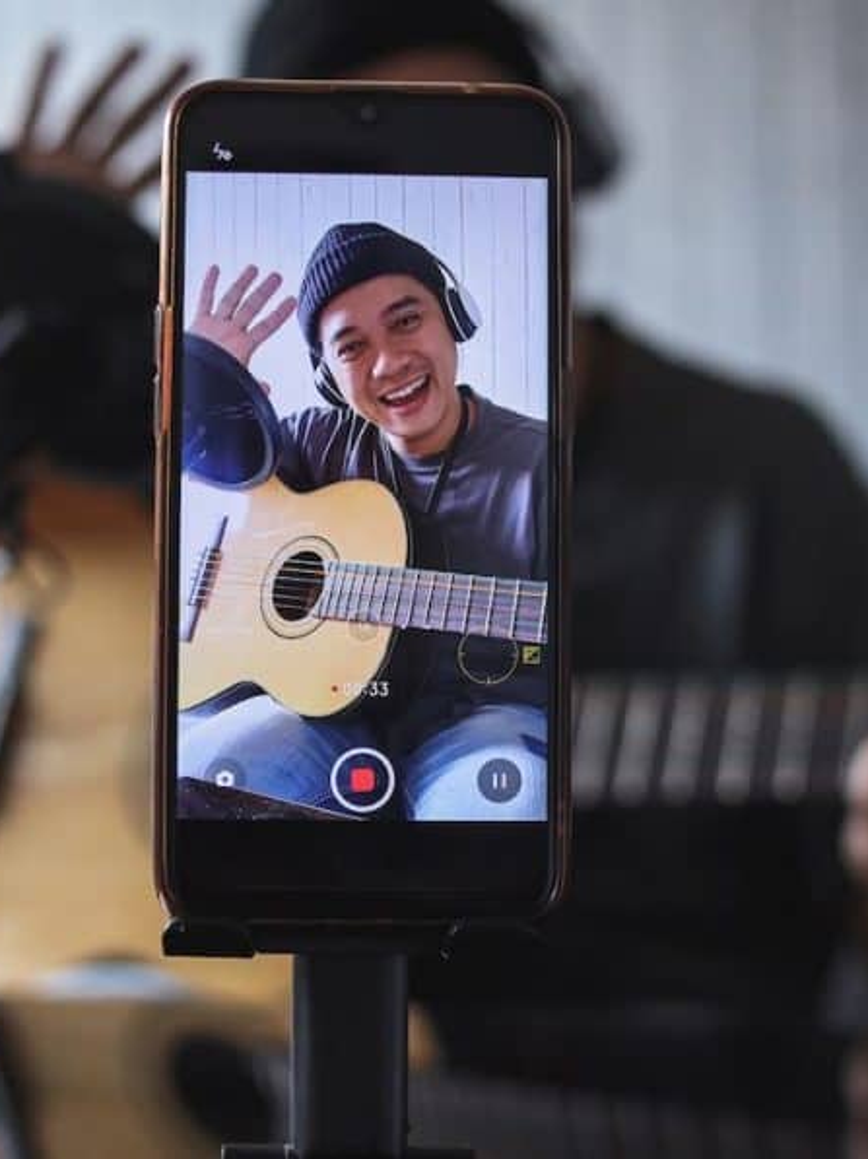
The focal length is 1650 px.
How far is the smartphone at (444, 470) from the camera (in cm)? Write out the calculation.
Edge pixels: (365, 84), (360, 929)
True span across the view: about 13.2 cm
Apparent span = sqrt((365 - 360)^2 + (929 - 84)^2) = 845 px
Distance from the camera = focal length * true span / apparent span = 1650 * 13.2 / 845 = 25.8 cm
